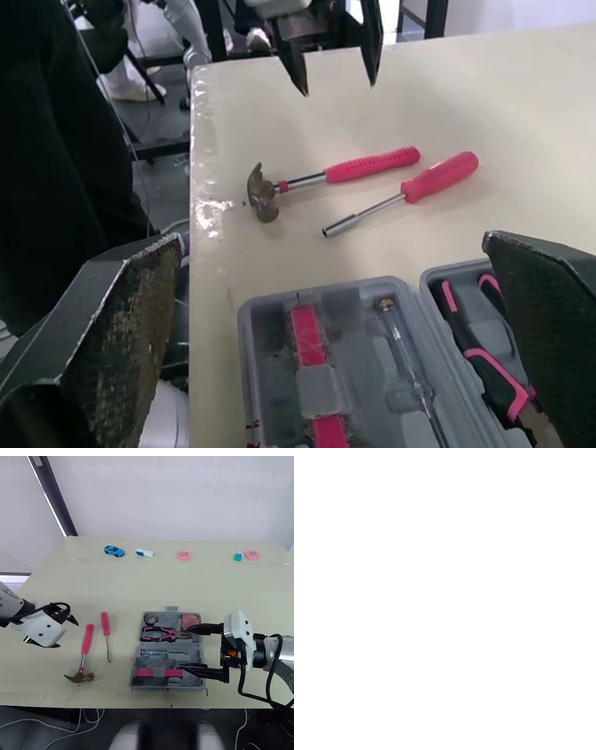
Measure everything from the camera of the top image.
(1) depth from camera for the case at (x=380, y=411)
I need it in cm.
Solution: Depth: 24.6 centimetres.
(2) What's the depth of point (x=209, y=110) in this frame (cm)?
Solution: The camera is 57.1 centimetres from point (x=209, y=110).
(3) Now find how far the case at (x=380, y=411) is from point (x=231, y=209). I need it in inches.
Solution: Looks like 9.0 inches.
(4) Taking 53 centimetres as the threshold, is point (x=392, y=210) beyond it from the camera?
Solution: No
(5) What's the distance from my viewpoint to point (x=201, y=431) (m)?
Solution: About 0.252 metres from the camera.
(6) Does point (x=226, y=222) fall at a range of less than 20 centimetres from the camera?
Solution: No
